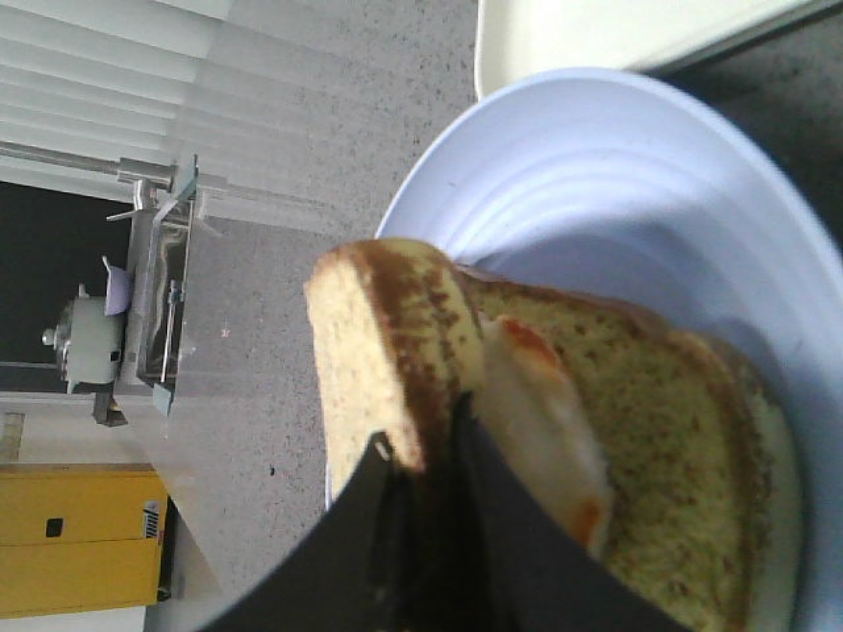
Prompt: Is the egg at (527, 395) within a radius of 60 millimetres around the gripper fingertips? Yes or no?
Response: yes

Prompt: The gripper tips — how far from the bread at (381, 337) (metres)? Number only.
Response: 0.030

